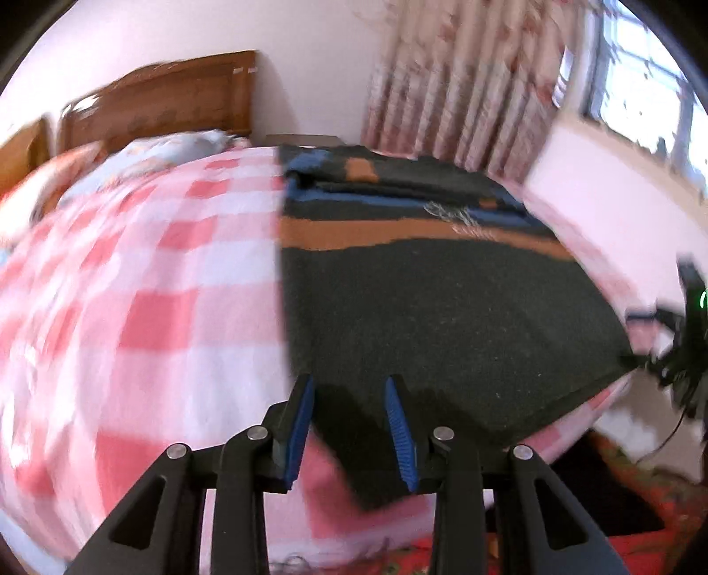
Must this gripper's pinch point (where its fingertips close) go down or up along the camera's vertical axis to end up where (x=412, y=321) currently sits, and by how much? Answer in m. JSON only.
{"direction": "up", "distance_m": 0.026}

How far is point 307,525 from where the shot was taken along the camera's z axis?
0.268 feet

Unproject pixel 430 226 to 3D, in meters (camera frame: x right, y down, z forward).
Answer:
(0.080, -0.078, 0.249)

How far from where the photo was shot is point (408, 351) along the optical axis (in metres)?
0.145

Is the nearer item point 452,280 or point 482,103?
point 452,280

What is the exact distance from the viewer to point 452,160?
80.4cm

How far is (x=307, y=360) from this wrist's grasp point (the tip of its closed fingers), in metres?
0.022

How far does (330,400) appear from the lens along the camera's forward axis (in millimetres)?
121

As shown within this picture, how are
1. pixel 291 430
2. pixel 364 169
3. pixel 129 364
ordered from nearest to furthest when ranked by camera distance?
pixel 291 430, pixel 129 364, pixel 364 169

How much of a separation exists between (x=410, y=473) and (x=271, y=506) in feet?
0.202

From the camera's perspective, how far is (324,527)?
0.270 feet

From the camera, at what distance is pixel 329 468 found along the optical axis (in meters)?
0.100

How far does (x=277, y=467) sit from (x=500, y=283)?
21.0cm

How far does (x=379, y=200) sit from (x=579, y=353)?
24.4 centimetres

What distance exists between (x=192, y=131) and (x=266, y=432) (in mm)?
1682

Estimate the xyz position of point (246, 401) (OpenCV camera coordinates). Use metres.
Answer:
(-0.048, 0.044, 0.115)

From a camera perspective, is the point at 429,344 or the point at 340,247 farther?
the point at 340,247

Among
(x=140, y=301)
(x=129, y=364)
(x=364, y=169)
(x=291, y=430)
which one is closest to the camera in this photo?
(x=291, y=430)

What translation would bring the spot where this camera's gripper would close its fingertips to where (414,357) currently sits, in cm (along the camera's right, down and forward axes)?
(3.6, -0.7, 1.2)

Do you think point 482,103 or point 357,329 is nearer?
point 357,329

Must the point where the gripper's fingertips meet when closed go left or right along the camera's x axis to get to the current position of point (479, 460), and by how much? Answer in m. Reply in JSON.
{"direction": "right", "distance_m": 0.037}

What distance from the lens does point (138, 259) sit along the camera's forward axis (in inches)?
6.69

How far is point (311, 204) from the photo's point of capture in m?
0.246

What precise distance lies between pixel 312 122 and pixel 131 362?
5.660 ft

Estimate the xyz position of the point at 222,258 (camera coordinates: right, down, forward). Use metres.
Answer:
(-0.092, -0.035, 0.182)

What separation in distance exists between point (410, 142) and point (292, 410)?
1.240m

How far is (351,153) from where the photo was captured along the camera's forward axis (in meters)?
0.388
